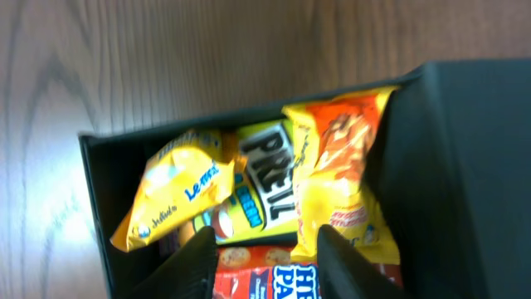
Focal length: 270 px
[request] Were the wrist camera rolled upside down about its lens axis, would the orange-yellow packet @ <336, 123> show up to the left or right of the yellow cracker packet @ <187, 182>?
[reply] left
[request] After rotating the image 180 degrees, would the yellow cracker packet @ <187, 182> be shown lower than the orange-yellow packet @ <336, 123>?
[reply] no
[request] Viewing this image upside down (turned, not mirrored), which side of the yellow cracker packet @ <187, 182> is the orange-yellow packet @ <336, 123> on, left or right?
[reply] left
